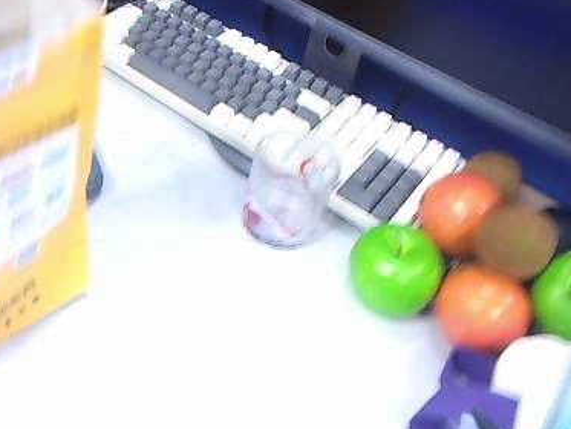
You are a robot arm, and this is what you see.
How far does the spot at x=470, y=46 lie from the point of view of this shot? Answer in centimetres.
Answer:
57.7 cm
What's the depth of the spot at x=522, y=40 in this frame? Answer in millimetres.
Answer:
551 mm
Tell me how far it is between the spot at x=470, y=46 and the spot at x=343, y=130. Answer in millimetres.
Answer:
193 mm
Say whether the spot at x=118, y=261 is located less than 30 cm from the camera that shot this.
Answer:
no
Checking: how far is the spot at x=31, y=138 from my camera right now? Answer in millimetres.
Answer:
403 mm
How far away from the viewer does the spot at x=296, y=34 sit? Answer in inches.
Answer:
33.4 in
